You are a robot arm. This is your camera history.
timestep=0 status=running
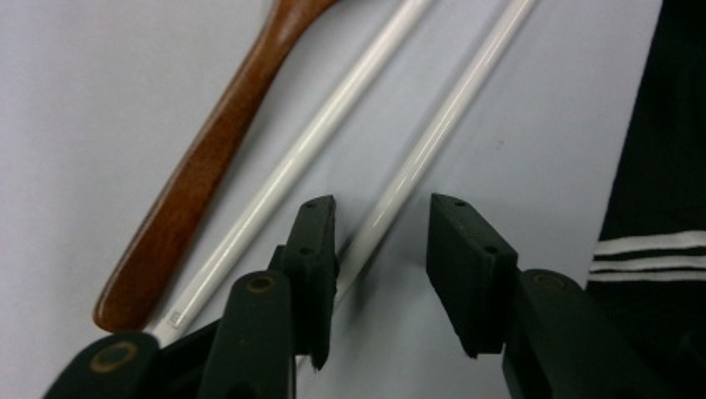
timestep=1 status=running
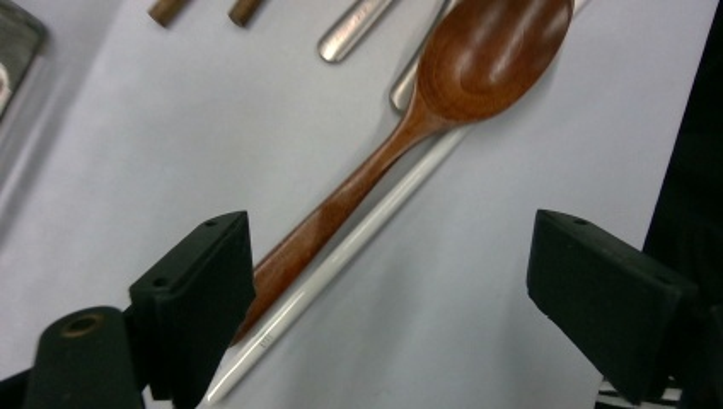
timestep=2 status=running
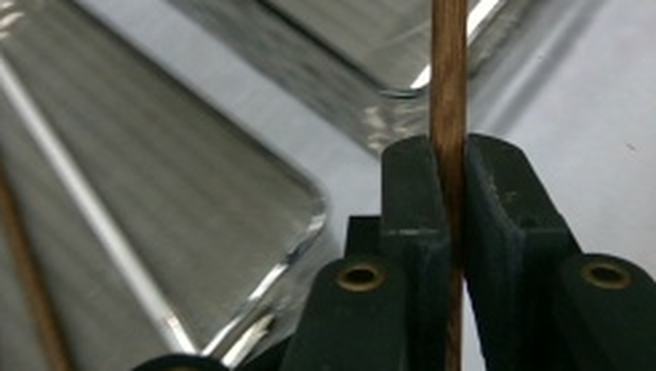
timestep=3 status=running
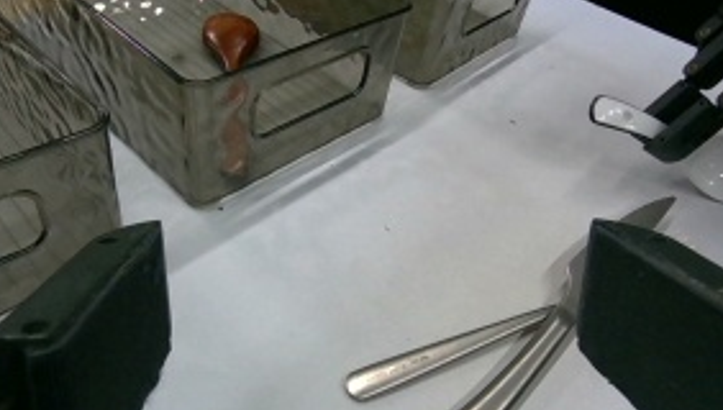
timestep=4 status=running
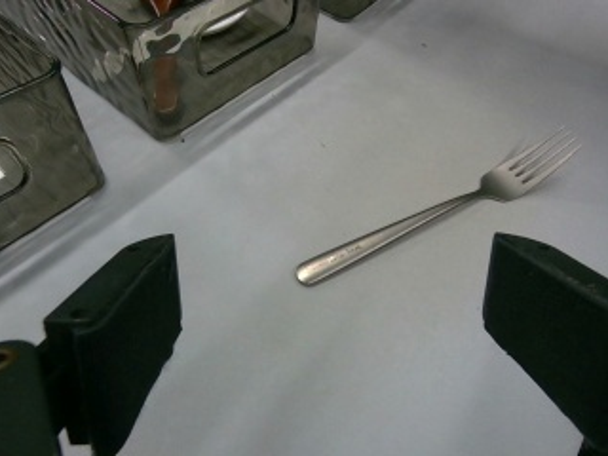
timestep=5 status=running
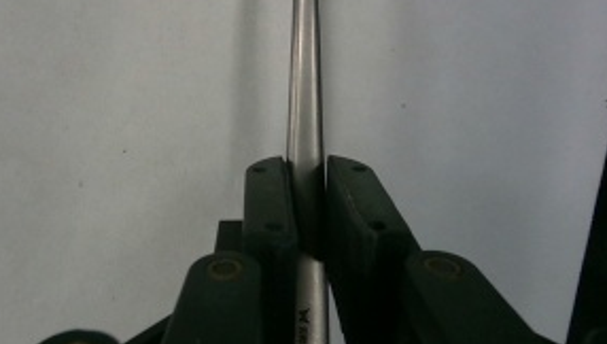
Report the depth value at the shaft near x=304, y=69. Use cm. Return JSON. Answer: {"result_cm": 10}
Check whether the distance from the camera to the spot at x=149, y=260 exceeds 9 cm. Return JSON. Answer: {"result": true}
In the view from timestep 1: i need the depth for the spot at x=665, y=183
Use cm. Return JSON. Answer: {"result_cm": 19}
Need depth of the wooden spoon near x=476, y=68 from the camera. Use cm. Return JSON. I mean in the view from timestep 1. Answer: {"result_cm": 14}
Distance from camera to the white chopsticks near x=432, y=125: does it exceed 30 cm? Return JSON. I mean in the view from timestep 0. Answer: {"result": false}
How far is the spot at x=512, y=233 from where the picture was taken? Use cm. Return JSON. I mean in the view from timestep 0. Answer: {"result_cm": 11}
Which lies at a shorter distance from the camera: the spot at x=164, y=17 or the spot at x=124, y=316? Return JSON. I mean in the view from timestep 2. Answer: {"result": "spot at x=124, y=316"}
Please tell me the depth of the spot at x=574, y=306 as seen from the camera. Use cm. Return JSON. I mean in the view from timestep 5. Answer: {"result_cm": 14}
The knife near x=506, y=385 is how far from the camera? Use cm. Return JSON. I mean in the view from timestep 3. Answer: {"result_cm": 24}
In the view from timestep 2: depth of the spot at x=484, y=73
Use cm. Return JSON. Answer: {"result_cm": 25}
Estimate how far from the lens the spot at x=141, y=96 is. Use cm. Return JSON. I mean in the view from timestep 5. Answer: {"result_cm": 12}
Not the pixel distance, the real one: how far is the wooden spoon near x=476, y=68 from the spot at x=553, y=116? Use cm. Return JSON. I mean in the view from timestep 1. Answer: {"result_cm": 4}
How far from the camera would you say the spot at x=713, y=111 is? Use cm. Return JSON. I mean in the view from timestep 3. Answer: {"result_cm": 32}
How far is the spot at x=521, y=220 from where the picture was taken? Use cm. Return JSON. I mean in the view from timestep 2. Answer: {"result_cm": 7}
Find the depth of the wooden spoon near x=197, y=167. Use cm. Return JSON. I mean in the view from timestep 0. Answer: {"result_cm": 11}
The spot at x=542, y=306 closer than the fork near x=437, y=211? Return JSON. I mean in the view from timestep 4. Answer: {"result": true}
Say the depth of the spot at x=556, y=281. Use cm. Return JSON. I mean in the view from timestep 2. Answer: {"result_cm": 7}
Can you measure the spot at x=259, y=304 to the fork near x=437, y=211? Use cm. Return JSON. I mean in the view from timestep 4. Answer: {"result_cm": 12}
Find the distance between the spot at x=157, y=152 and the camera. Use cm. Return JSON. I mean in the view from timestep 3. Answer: {"result_cm": 28}
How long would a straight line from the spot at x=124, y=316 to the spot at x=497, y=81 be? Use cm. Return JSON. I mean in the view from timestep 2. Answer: {"result_cm": 18}
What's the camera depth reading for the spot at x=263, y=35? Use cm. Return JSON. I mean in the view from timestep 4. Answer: {"result_cm": 32}
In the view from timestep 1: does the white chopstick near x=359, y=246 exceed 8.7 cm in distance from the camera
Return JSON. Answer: {"result": true}
